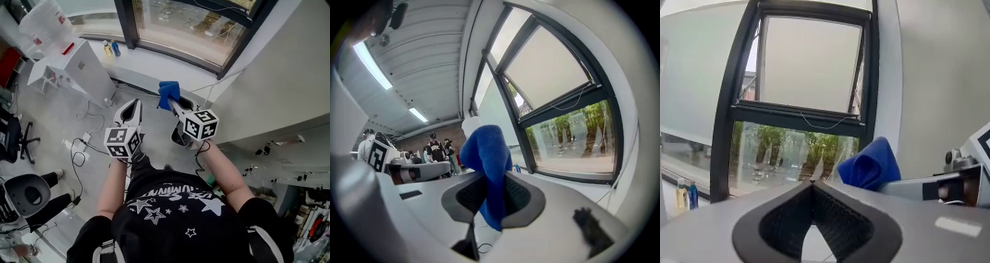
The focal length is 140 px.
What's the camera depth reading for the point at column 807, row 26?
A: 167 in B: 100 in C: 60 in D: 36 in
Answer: D: 36 in
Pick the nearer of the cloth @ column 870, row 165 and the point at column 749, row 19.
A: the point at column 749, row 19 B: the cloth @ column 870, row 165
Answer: B: the cloth @ column 870, row 165
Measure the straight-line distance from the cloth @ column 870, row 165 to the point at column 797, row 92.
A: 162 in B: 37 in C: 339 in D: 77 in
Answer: B: 37 in
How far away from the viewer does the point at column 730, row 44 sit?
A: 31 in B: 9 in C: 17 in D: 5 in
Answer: A: 31 in
